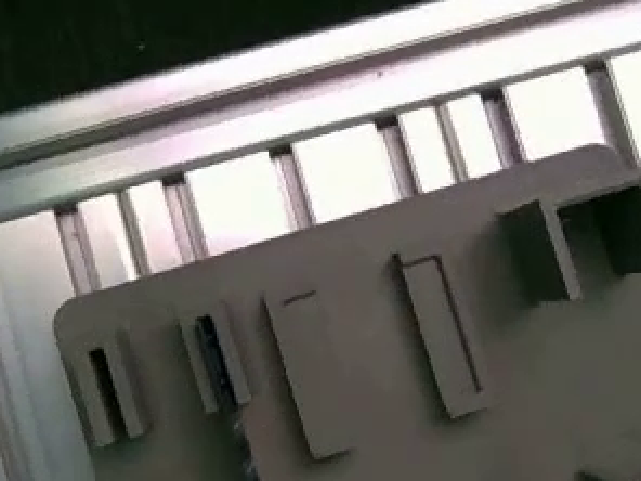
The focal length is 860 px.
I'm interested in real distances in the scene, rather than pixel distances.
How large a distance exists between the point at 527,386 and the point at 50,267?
172mm

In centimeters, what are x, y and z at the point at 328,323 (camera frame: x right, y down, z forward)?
(0.2, 2.9, 29.6)

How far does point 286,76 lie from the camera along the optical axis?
30.8cm

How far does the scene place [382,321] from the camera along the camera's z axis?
29.9 cm

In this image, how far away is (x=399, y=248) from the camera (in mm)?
301

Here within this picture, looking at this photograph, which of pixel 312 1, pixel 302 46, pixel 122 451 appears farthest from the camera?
pixel 312 1

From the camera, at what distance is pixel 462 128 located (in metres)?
0.313

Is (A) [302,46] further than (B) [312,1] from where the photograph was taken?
No

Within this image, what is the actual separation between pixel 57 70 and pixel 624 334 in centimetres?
94.5

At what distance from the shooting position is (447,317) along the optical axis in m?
0.291

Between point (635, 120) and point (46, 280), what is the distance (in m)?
0.219

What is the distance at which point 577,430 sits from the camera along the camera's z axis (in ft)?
0.987

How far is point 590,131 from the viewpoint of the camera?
0.316m

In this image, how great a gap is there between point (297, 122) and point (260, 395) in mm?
97

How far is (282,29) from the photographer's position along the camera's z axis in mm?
1129

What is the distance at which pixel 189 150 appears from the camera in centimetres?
30.5

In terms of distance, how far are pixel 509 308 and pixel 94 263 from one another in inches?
5.78

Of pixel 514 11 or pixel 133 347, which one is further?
pixel 514 11

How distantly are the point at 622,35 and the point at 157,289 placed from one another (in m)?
0.192

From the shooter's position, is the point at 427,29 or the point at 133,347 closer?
the point at 133,347

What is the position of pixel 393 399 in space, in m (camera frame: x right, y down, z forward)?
(0.025, 0.055, 0.297)

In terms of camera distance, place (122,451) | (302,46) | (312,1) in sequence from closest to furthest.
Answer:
(122,451)
(302,46)
(312,1)

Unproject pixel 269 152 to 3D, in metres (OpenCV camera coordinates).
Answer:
(-0.019, -0.031, 0.310)
